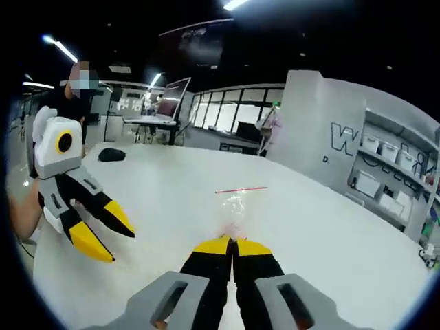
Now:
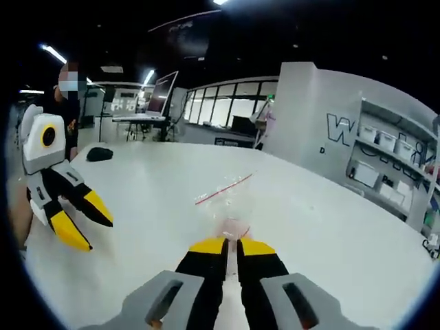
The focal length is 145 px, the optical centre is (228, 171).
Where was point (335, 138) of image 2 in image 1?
[338, 147]
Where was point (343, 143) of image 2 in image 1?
[346, 152]
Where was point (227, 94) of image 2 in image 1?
[233, 99]
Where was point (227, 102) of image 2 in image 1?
[232, 107]
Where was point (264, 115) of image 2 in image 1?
[269, 122]
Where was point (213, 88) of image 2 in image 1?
[219, 93]
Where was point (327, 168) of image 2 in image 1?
[329, 177]
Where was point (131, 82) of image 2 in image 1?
[138, 83]
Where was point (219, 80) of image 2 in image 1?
[226, 85]
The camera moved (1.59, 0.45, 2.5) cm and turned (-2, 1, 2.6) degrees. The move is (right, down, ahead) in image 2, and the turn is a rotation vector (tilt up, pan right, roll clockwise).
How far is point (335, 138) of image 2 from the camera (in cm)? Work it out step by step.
Match in image 1: (338, 147)
Lens distortion: too large to triangulate
Depth ~ 214.5 cm
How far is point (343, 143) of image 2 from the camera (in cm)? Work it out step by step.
Match in image 1: (346, 152)
Lens distortion: too large to triangulate
Depth ~ 202.7 cm
